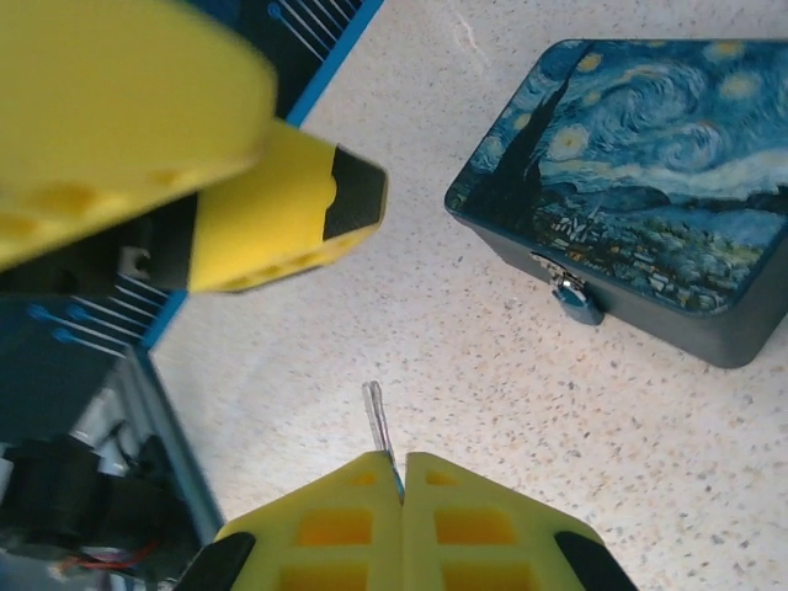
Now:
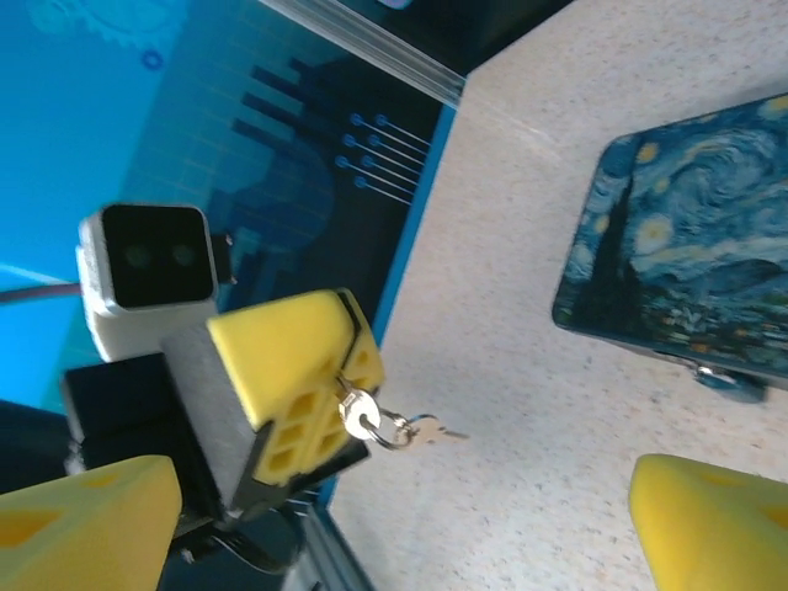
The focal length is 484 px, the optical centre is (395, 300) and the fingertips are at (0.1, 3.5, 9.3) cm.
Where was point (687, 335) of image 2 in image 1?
[568, 242]
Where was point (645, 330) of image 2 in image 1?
[532, 230]
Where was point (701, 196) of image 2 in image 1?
[624, 117]
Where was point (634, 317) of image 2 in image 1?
[525, 216]
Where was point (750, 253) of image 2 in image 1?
[648, 180]
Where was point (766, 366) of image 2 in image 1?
[626, 282]
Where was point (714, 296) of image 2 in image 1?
[604, 212]
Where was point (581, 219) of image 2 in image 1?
[503, 112]
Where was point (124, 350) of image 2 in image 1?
out of view
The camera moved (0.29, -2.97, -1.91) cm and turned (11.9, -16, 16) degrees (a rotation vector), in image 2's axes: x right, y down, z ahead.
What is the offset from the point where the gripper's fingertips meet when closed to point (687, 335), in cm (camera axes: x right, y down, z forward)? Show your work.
In image 1: (568, 242)
Lens distortion: small
Corrected for the turn = (568, 242) rotated by (-11.9, 16, -16) degrees = (724, 269)
Shift in y = 269 - 335 = -66 px
Pixels from centre = 269 - 300 = -31 px
Depth = (focal length · move down - pixels from centre · move ahead) / shift = (484 · (-2.97) - (-31) · (-1.91)) / (-66) = (-1437.48 - 59.21) / (-66) = -1496.69 / (-66) = 22.7 cm
Right of the camera ≈ 13.9 cm
Down from the camera ≈ 1.7 cm
Offset = (right, down, depth) - fingertips = (13.9, 1.7, 22.7) - (0.1, 3.5, 9.3) = (13.8, -1.8, 13.4) cm
If I closed now, would that point be between the fingertips? no
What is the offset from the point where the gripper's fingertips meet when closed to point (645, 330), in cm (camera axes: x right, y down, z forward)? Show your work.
In image 1: (532, 230)
Lens distortion: small
Corrected for the turn = (532, 230) rotated by (-11.9, 16, -16) degrees = (675, 269)
Shift in y = 269 - 330 = -61 px
Pixels from centre = 269 - 300 = -31 px
Depth = (focal length · move down - pixels from centre · move ahead) / shift = (484 · (-2.97) - (-31) · (-1.91)) / (-61) = (-1437.48 - 59.21) / (-61) = -1496.69 / (-61) = 24.5 cm
Right of the camera = (x - centre x) · depth / focal length = (645 - 395) · 24.5 / 484 = 12.7 cm
Down from the camera = (y - centre y) · depth / focal length = (330 - 300) · 24.5 / 484 = 1.5 cm
Offset = (right, down, depth) - fingertips = (12.7, 1.5, 24.5) - (0.1, 3.5, 9.3) = (12.6, -2.0, 15.2) cm
If I closed now, would that point be between the fingertips? no
